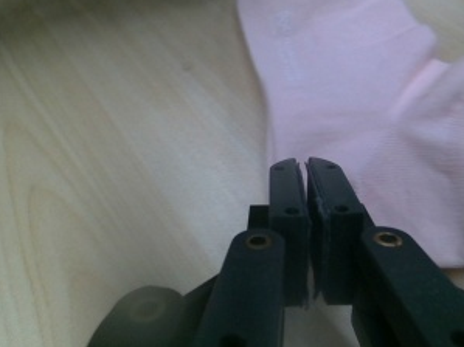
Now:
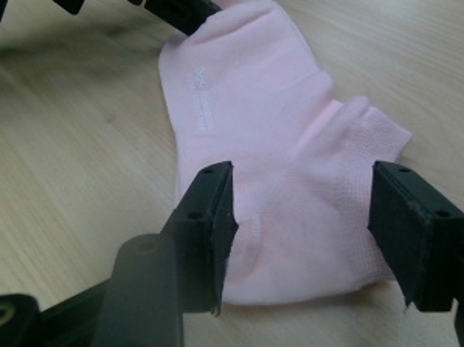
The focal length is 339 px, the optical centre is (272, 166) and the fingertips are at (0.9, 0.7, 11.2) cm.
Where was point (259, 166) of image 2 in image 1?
[356, 125]
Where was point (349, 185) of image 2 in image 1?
out of view
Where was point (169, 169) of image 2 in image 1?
[255, 126]
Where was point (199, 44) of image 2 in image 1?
out of view
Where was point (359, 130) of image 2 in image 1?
out of view
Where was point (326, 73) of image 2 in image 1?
[428, 28]
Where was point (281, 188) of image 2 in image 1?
[381, 149]
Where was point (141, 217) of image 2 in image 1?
[227, 176]
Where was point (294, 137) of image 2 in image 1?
[393, 96]
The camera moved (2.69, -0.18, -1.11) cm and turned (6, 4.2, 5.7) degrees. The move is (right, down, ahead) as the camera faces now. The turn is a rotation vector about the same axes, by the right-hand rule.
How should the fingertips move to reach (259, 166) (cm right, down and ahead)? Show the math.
Match in image 1: (356, 125)
Lens distortion: small
Corrected for the turn = (356, 125) rotated by (-6, -4.2, -5.7) degrees = (327, 154)
Shift in x = 327 − 259 = 68 px
Pixels from centre = 327 − 272 = 55 px
Depth = (focal length × move right − pixels from centre × move ahead) / shift = (339 × 2.69 − 55 × (-1.11)) / 68 = (911.91 − (-61.05)) / 68 = 972.96 / 68 = 14.3 cm
Right of the camera = (x − centre x) × depth / focal length = (259 − 272) × 14.3 / 339 = -0.5 cm
Down from the camera = (y − centre y) × depth / focal length = (166 − 166) × 14.3 / 339 = 0.0 cm
Offset = (right, down, depth) − fingertips = (-0.5, 0.0, 14.3) − (0.9, 0.7, 11.2) = (-1.4, -0.7, 3.1) cm
Between the fingers? no
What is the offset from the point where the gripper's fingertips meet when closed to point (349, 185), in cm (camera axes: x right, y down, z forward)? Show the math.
Match in image 1: out of view, so can't triangulate
Estimated depth ≈ 11.2 cm
Right of the camera = (x − centre x) × depth / focal length = (349 − 272) × 11.2 / 339 = 2.5 cm
Down from the camera = (y − centre y) × depth / focal length = (185 − 166) × 11.2 / 339 = 0.6 cm
Offset = (right, down, depth) − fingertips = (2.5, 0.6, 11.2) − (0.9, 0.7, 11.2) = (1.6, -0.1, 0.0) cm
Between the fingers? yes
